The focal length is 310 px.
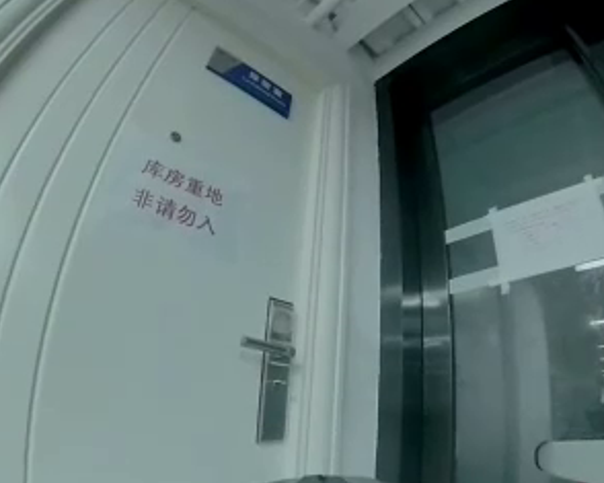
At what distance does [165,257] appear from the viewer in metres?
0.591

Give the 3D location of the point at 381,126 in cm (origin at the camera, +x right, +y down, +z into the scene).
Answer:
(32.0, -48.9, 128.5)

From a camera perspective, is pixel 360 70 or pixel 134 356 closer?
pixel 134 356

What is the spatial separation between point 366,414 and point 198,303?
50.9 cm

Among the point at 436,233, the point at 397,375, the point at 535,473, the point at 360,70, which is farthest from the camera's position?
the point at 360,70

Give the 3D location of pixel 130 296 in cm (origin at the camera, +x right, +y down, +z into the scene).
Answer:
(-31.3, 8.9, 52.3)

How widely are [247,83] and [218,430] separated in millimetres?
929

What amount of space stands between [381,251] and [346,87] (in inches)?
27.67

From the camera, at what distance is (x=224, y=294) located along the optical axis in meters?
0.639

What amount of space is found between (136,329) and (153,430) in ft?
0.599

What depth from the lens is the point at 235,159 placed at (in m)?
0.789

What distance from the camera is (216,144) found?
77.2cm

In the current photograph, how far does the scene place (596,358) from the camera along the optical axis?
48.2 cm

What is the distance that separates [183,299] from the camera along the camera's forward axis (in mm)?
583

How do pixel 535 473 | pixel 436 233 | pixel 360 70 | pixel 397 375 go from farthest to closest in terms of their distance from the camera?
pixel 360 70 → pixel 436 233 → pixel 397 375 → pixel 535 473

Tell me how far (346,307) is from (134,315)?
497 millimetres

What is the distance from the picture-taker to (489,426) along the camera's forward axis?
58.0cm

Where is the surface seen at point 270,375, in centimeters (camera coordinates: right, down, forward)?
(-7.3, 28.7, 62.6)

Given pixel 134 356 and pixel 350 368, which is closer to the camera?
pixel 134 356

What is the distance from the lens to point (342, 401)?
65.8 centimetres

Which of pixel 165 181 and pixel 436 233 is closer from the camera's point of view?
pixel 165 181

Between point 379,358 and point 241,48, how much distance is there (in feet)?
3.449

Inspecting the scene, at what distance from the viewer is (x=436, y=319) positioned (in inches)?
32.42
